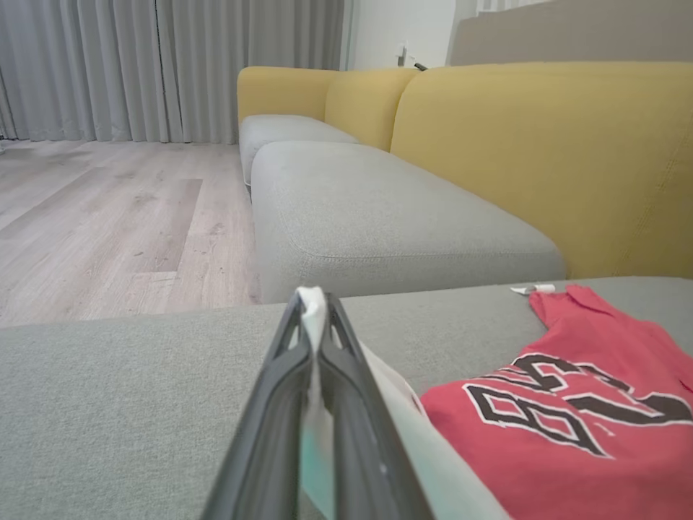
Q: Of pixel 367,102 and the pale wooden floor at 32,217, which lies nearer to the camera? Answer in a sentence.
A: I'd say the pale wooden floor at 32,217.
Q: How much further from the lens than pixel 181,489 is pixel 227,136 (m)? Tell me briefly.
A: Estimated 3.06 m.
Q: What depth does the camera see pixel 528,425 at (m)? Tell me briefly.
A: Estimated at 0.18 m.
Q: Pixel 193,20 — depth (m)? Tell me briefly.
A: About 2.80 m from the camera.
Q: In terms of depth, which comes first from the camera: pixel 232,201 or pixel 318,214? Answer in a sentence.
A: Pixel 318,214 is nearer the lens.
